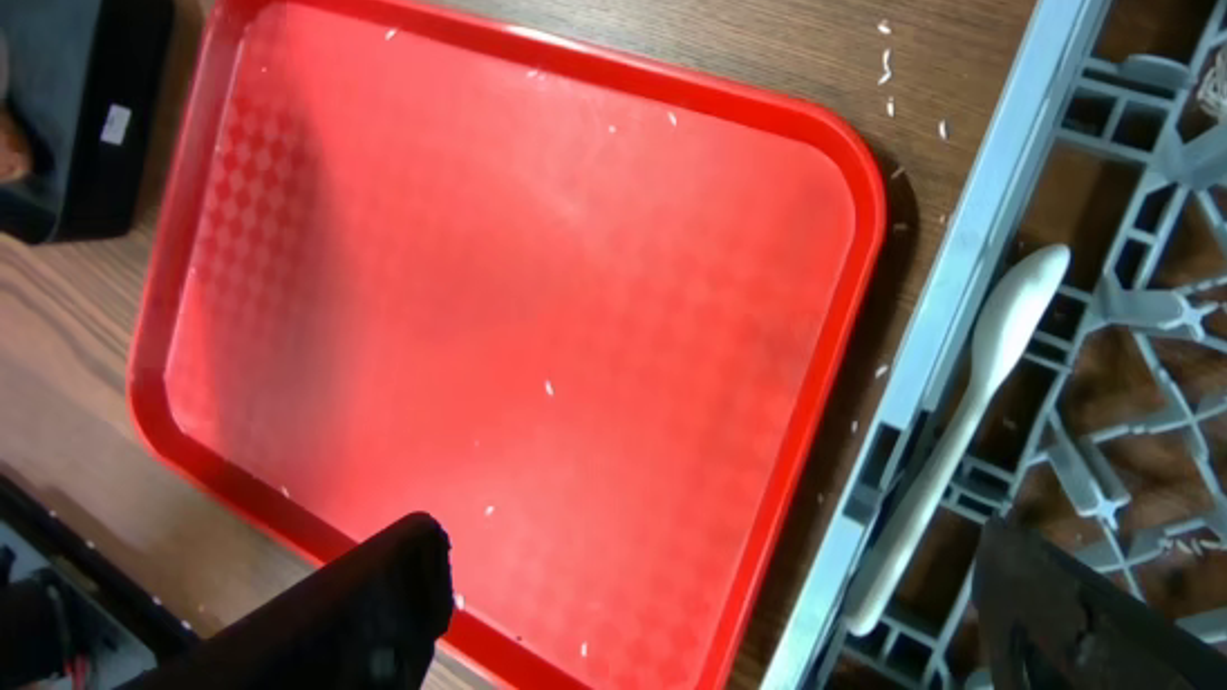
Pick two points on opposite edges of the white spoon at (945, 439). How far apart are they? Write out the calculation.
Physical size ≈ 15.2 cm
Endpoints: (849, 623), (1046, 246)
Size in pixels = √((1046 - 849)² + (623 - 246)²) = 425 px
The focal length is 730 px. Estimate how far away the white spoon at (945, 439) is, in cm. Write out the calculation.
Distance from the camera = focal length · physical size / size in pixels = 730 · 15.2 / 425 = 26.1 cm
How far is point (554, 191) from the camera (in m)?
0.35
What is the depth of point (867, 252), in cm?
28.4
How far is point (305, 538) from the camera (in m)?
0.40
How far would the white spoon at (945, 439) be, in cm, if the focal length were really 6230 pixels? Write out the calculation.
Distance from the camera = focal length · physical size / size in pixels = 6230 · 15.2 / 425 = 222.8 cm
